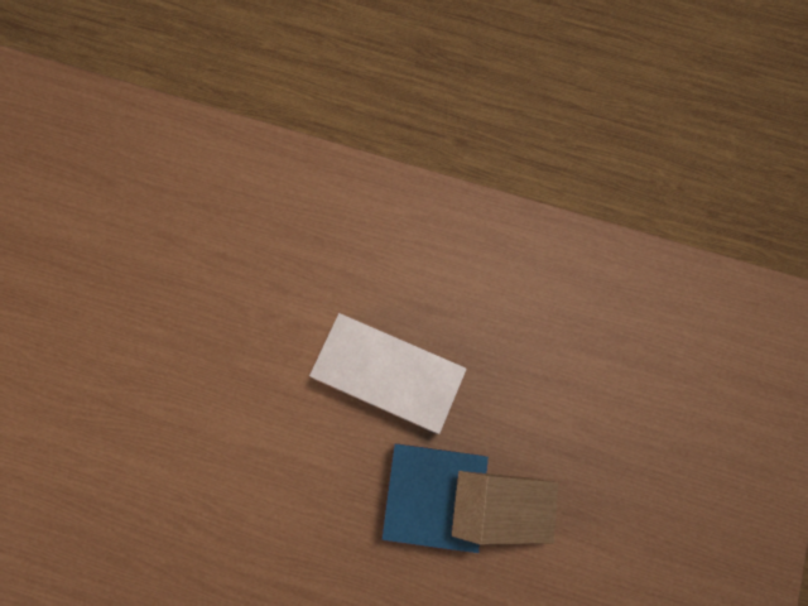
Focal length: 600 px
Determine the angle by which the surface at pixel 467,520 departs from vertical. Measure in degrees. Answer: 41 degrees
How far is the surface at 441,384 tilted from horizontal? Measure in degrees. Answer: 0 degrees
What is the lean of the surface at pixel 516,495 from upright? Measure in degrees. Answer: 49 degrees
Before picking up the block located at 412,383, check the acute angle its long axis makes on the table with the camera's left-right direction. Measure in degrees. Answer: 24 degrees
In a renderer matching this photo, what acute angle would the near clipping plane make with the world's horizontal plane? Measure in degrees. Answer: 12 degrees
